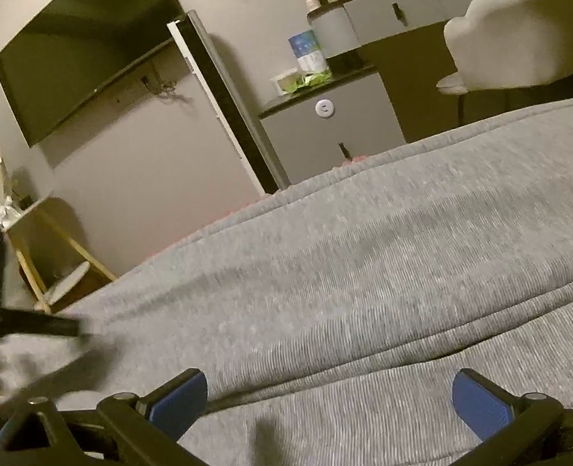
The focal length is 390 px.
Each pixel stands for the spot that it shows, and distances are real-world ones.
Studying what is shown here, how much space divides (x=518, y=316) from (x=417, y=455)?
0.075 meters

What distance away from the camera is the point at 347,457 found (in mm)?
129

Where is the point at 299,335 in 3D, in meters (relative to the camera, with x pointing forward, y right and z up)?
(0.192, 0.006, -0.051)

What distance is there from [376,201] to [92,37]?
167.7 cm

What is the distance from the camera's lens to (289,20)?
1.358m

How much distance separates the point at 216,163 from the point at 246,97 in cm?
34.2

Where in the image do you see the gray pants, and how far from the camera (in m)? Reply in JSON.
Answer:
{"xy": [428, 267], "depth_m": 0.198}

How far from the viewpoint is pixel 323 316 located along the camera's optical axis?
0.199 metres

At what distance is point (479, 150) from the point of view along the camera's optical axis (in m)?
0.290

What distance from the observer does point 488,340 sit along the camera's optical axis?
142mm

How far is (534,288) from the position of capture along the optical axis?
0.151 m

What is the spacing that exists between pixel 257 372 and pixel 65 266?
2.044 meters

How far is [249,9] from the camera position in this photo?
4.442 feet

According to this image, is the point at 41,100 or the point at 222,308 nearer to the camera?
the point at 222,308

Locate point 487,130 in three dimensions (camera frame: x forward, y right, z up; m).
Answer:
(0.320, 0.180, 0.099)

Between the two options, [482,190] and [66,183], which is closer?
[482,190]

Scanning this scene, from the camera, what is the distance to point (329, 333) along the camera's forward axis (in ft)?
0.608

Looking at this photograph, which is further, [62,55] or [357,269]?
[62,55]
